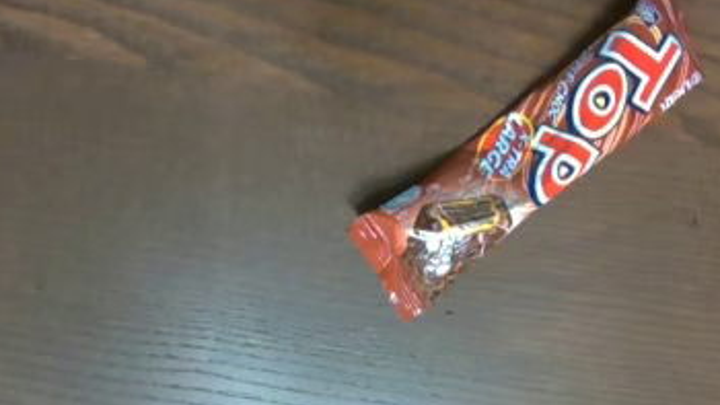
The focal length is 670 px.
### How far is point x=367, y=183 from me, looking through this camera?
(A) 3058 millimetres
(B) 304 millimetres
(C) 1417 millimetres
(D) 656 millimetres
(B) 304 millimetres

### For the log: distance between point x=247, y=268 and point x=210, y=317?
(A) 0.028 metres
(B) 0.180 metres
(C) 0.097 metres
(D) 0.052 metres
(A) 0.028 metres

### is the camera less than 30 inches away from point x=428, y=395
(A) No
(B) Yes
(B) Yes

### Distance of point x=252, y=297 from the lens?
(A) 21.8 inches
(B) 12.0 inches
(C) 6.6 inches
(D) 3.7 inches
(B) 12.0 inches

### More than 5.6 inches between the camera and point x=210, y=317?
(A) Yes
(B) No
(A) Yes

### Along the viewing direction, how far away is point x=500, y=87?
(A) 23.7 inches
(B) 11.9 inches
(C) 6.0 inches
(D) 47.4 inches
(B) 11.9 inches

